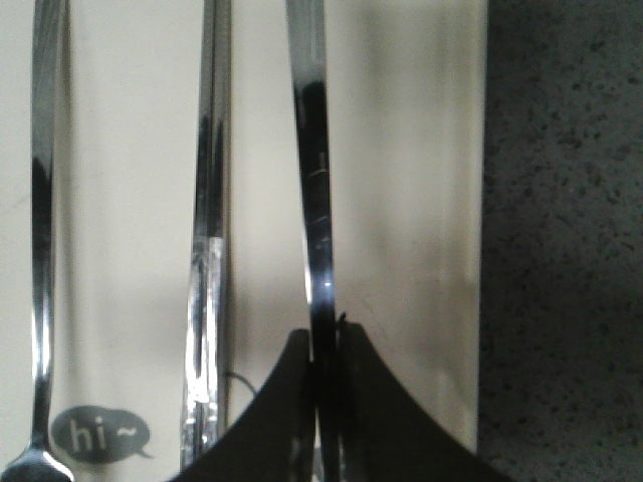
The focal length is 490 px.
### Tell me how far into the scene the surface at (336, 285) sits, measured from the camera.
Depth: 5.9 inches.

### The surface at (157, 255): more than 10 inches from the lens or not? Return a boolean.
False

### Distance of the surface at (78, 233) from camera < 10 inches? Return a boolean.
True

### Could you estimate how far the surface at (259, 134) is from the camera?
Estimated at 5.9 inches.

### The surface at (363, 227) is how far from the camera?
That's 5.8 inches.

